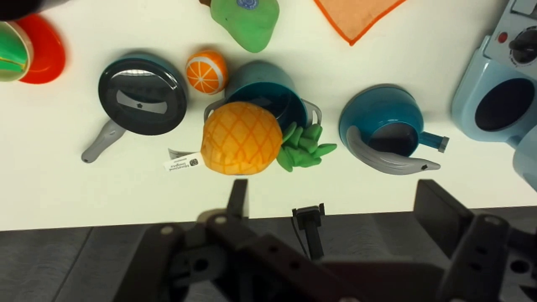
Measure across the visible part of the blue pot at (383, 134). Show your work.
Actual size ~ 14.2 cm
Edges: (356, 95), (421, 171)
Size in pixels = sqrt((421 - 356)**2 + (171 - 95)**2) = 100 px
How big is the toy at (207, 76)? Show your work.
Actual size ~ 5.4 cm
Edges: (201, 51), (212, 94)
Size in pixels = sqrt((212 - 201)**2 + (94 - 51)**2) = 44 px
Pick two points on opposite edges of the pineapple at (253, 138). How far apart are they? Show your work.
Actual size ~ 8.8 cm
Edges: (202, 138), (282, 138)
Size in pixels = 282 - 202 = 80 px
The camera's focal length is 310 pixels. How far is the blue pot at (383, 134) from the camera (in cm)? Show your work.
Distance = focal length * actual size / size in pixels = 310 * 14.2 / 100 = 44.0 cm
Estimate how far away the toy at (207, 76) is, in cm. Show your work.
Distance = focal length * actual size / size in pixels = 310 * 5.4 / 44 = 38.0 cm
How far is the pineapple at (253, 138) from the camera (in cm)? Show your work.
Distance = focal length * actual size / size in pixels = 310 * 8.8 / 80 = 34.1 cm
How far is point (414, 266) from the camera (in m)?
0.094
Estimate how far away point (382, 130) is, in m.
0.446
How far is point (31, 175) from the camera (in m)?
0.497
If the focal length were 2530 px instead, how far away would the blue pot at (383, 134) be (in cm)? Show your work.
Distance = focal length * actual size / size in pixels = 2530 * 14.2 / 100 = 359.3 cm
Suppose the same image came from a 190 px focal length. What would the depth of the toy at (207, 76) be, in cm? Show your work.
Distance = focal length * actual size / size in pixels = 190 * 5.4 / 44 = 23.3 cm
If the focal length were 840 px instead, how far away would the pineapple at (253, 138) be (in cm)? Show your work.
Distance = focal length * actual size / size in pixels = 840 * 8.8 / 80 = 92.4 cm
